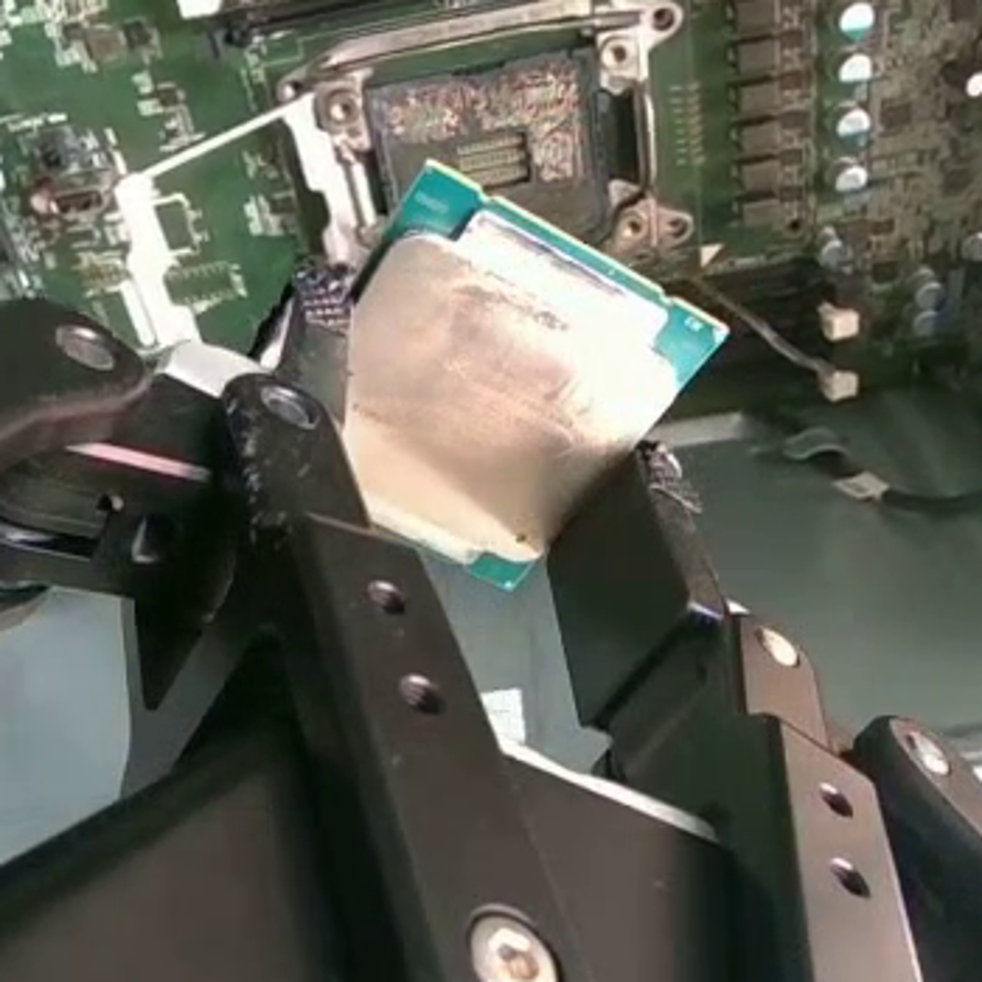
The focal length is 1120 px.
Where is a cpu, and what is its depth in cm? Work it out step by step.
Position in the image: (517, 397)
Opposite edges: (349, 306), (614, 459)
Size in the image = sqrt((614 - 349)^2 + (459 - 306)^2) = 306 px
Real size: about 4.1 cm
Distance from the camera = focal length * real size / size in the image = 1120 * 4.1 / 306 = 15.0 cm
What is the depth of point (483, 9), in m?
0.272
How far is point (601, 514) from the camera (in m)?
0.149
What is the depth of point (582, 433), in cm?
14.7
